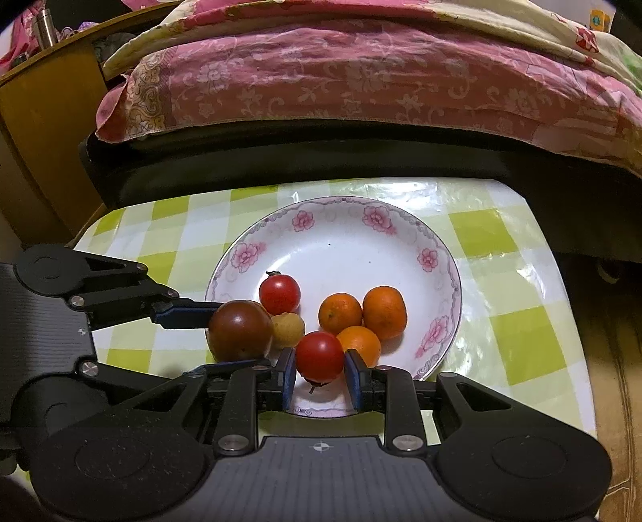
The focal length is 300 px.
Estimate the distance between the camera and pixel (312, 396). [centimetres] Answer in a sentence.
Pixel (312, 396) lies at roughly 17.2 cm from the camera.
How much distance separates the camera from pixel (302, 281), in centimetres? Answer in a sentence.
The estimated depth of pixel (302, 281) from the camera is 23.9 cm.
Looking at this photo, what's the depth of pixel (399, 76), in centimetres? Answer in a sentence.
Looking through the camera, pixel (399, 76) is about 22.6 cm away.
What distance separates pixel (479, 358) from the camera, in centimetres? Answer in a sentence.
The distance between the camera and pixel (479, 358) comes out to 18.5 cm.
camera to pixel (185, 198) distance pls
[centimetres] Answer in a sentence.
The distance between the lens and pixel (185, 198) is 32.7 cm.
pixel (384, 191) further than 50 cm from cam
no
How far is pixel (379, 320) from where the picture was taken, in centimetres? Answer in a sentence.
Along the camera's viewing axis, pixel (379, 320) is 18.5 cm out.
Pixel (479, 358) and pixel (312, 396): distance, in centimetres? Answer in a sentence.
Between pixel (479, 358) and pixel (312, 396), the distance is 11.9 cm.
